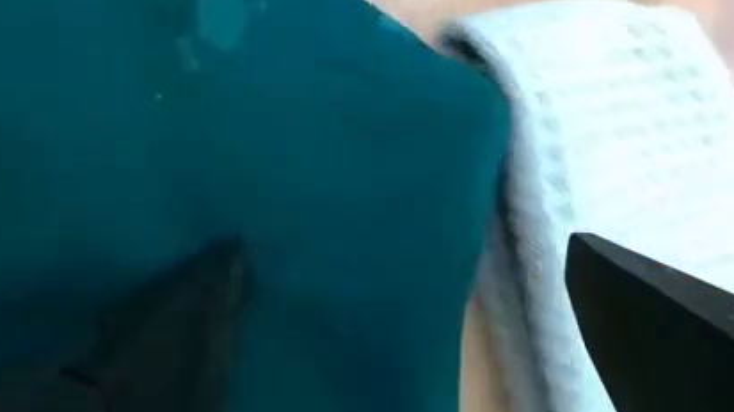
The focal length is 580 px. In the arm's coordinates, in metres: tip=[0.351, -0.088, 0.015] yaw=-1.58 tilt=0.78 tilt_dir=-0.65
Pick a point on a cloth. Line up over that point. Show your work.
Cloth: at (633, 167)
Going straight down, the gripper lands at: (390, 254)
Error right in the image ~ 0.065 m
Error up in the image ~ 0.023 m
Image right, in the arm's axes = (cos(yaw), sin(yaw)) = (cos(-1.58), sin(-1.58)) = (-0.009, -1.000)
Image up, in the arm's axes = (-sin(yaw), cos(yaw)) = (1.000, -0.009)
Move = error right * image right + error up * image up = 0.065 * (-0.009, -1.000) + 0.023 * (1.000, -0.009) = (0.022, -0.065) m
Goal = tip + move = (0.351, -0.088) + (0.022, -0.065) = (0.373, -0.153) m
Distance to move = sqrt(0.022**2 + (-0.065)**2) = 0.069 m
Lined up before the move (within 0.02 m)? 0.069 >= 0.02, so no
